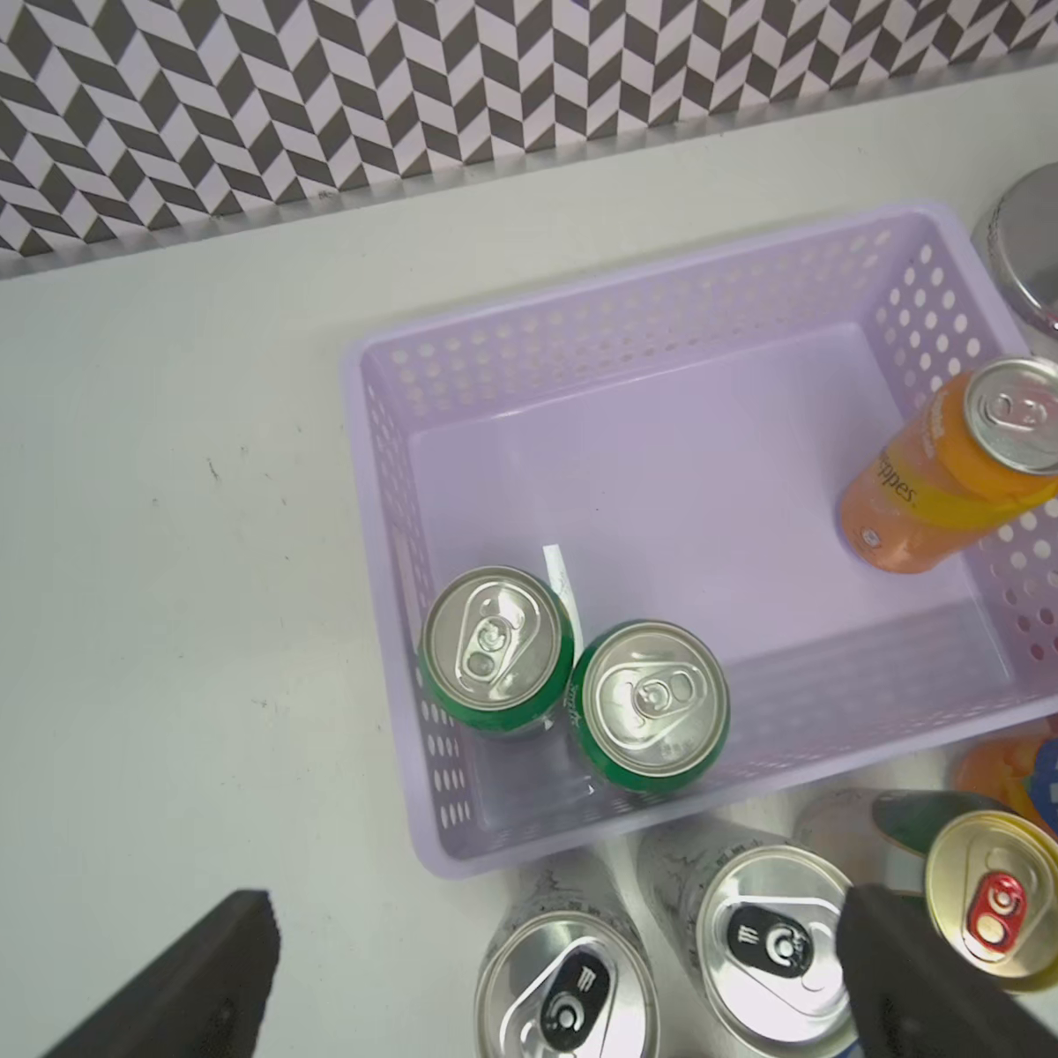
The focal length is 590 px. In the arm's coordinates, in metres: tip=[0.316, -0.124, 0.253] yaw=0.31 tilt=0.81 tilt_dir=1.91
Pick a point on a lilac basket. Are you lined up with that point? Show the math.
Lilac basket: at (638, 307)
Where the gripper would land if lowered vertically: (536, 820)
Gap right in the picture ≈ 0.064 m
Gap up in the picture ≈ 0.258 m
Picture right, in the arm's axes = (cos(yaw), sin(yaw)) = (cos(0.31), sin(0.31)) = (0.952, 0.305)
Picture up, in the arm's axes = (-sin(yaw), cos(yaw)) = (-0.305, 0.952)
Move = gap right * picture right + gap up * picture up = 0.064 * (0.952, 0.305) + 0.258 * (-0.305, 0.952) = (-0.018, 0.265) m
Target = tip + move = (0.316, -0.124) + (-0.018, 0.265) = (0.298, 0.141) m
Distance to move = sqrt((-0.018)^2 + 0.265^2) = 0.266 m
Lined up (within 0.02 m)? 0.266 >= 0.02, so no
